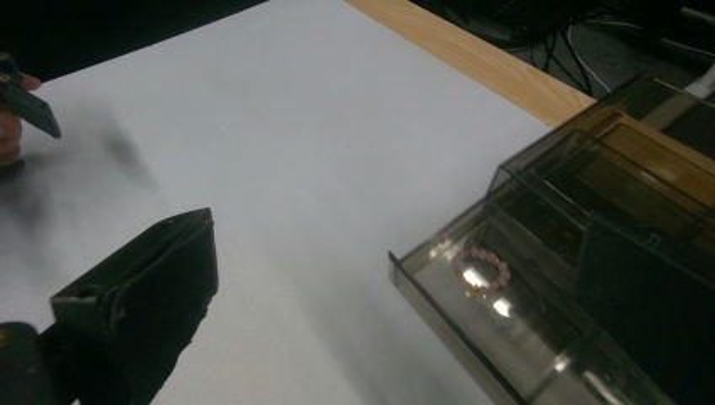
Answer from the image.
Query: How much more remote from the camera is the surface at x=673, y=112 than the surface at x=437, y=245?
Result: Subtracting the depth of the surface at x=437, y=245 from that of the surface at x=673, y=112 gives 4.1 cm.
Query: If I'm looking through this camera, how far away is the surface at x=339, y=316?
Result: The picture puts the surface at x=339, y=316 at a depth of 24.8 cm.
Query: How far away does the surface at x=363, y=64 sit from the point where this was shot?
Result: Relative to the camera, the surface at x=363, y=64 sits at a depth of 41.6 cm.
